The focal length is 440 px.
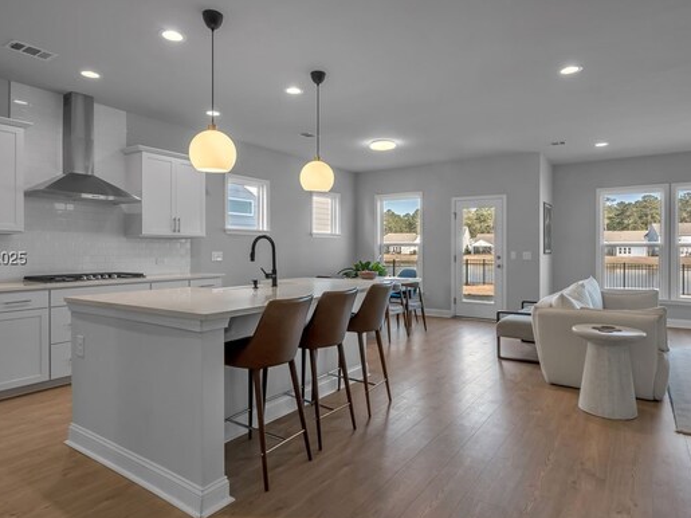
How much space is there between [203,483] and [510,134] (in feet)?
18.2

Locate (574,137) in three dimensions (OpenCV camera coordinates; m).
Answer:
(3.13, -1.66, 5.93)

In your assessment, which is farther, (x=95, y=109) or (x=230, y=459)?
(x=95, y=109)

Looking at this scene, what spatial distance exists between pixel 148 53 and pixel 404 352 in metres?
3.86

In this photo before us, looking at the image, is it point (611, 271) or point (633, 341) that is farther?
point (611, 271)

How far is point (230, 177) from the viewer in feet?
20.0

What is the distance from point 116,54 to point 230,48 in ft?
3.01

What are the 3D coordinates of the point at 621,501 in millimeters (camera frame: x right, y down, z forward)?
(1326, 1161, 2076)

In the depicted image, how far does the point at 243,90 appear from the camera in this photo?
426 centimetres

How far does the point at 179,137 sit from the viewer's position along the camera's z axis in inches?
217

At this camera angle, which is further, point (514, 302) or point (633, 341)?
point (514, 302)

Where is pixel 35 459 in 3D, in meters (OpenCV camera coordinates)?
(-1.80, 1.17, 2.57)

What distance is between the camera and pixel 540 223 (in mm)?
6967

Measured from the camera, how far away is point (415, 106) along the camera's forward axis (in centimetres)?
474

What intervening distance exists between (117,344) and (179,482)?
2.66 feet

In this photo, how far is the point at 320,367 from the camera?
3.63 metres

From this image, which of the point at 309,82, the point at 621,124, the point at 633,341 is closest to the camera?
the point at 633,341

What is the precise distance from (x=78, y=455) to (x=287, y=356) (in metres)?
1.44

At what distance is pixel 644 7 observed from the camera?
279cm

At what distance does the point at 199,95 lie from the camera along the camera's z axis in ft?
14.4

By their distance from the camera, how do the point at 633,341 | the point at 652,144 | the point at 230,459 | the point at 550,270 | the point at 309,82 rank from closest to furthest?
the point at 230,459, the point at 633,341, the point at 309,82, the point at 652,144, the point at 550,270

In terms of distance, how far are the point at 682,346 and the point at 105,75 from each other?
692 cm

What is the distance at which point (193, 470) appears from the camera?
2.06 meters
